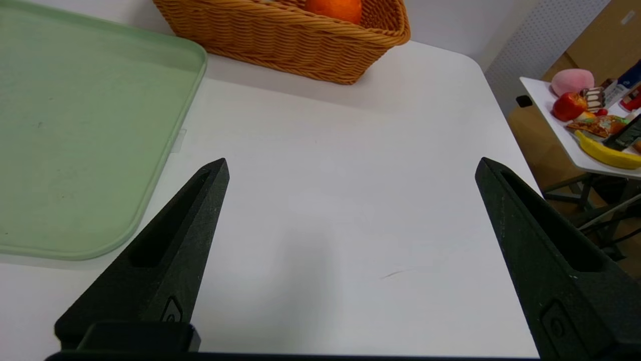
Q1. Give me the range from the camera to the counter at pixel (340, 210). Use inches. Round it.
A1. 12 inches

Q2. Give me the range from the camera to the spot at pixel (429, 293). Use inches. Round it.
A2. 10 inches

Q3. Give me the range from the camera to the spot at pixel (342, 93). Use inches. Round it.
A3. 16 inches

Q4. Give me the range from the camera to the spot at pixel (615, 316). Use inches. Round it.
A4. 3 inches

Q5. Give me the range from the camera to the spot at pixel (512, 44). Use inches. Round it.
A5. 49 inches

Q6. Give me the range from the camera to the spot at pixel (89, 51). Use inches. Round it.
A6. 13 inches

